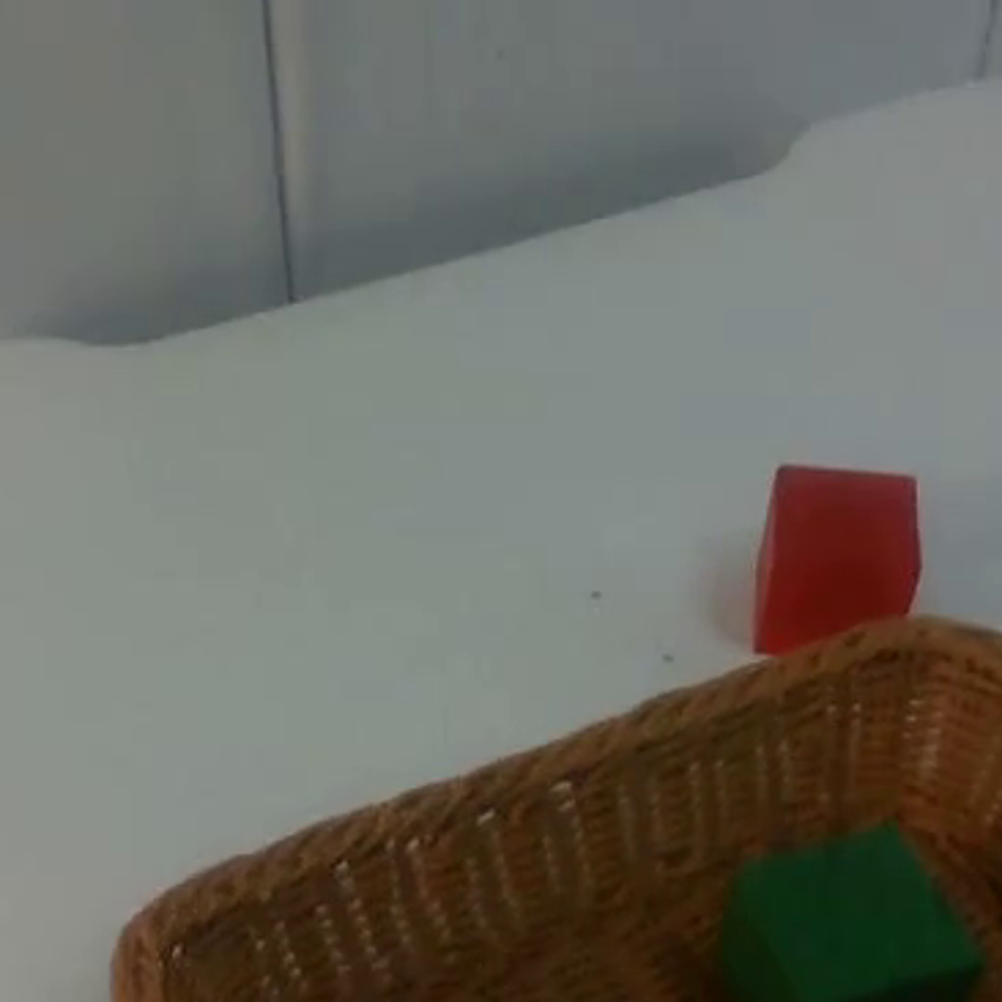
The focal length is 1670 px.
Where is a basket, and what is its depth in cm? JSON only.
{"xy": [527, 902], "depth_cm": 49.0}
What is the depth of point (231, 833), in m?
0.546
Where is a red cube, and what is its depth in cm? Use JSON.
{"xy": [839, 562], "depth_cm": 56.2}
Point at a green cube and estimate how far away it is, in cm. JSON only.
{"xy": [850, 965], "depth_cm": 43.4}
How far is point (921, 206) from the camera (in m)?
0.820
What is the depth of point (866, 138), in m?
0.871
